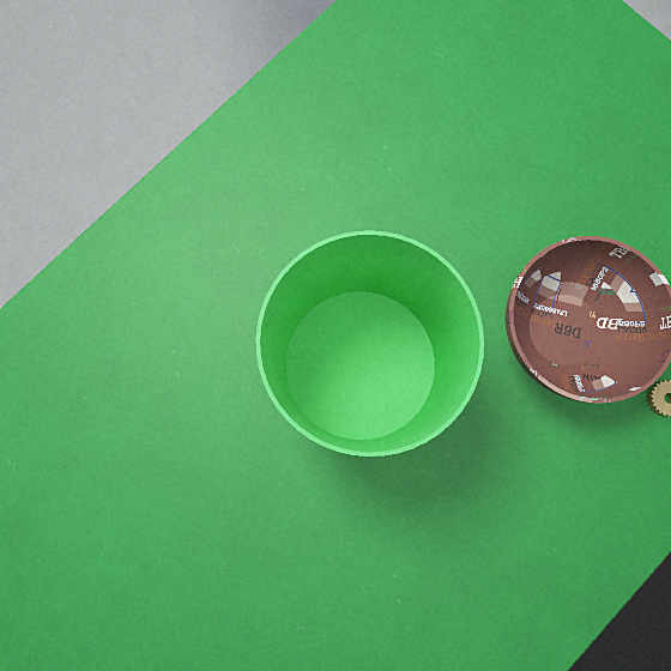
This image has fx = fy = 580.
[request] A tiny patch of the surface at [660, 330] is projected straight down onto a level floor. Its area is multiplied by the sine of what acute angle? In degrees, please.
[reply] 13
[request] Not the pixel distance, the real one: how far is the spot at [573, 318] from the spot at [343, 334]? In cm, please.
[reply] 18.5
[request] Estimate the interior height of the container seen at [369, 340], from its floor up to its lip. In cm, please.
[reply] 13.5
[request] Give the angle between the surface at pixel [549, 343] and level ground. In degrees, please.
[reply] 0
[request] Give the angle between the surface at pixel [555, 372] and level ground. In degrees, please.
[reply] 45
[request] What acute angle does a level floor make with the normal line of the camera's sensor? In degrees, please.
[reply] 81
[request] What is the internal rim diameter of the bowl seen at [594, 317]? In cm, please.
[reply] 11.4
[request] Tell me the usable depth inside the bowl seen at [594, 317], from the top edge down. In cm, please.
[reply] 5.3
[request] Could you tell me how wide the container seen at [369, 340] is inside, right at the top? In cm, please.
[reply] 12.3
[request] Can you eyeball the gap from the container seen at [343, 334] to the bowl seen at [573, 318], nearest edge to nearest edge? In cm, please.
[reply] 4.4
